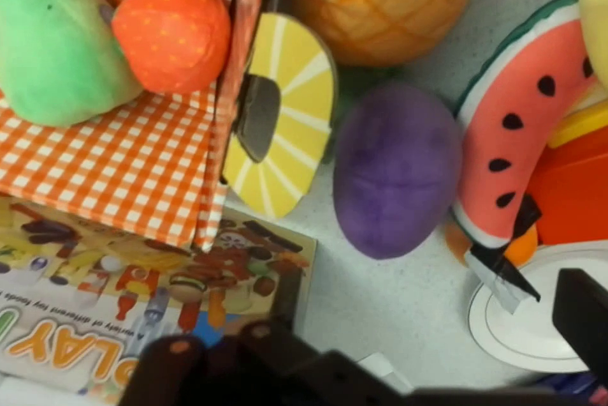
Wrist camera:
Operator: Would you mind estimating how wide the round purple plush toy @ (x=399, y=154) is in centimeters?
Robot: 5.8 cm
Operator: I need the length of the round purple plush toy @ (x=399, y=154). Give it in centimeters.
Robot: 8.1 cm
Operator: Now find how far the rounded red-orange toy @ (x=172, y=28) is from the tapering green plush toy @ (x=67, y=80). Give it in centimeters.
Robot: 5.6 cm
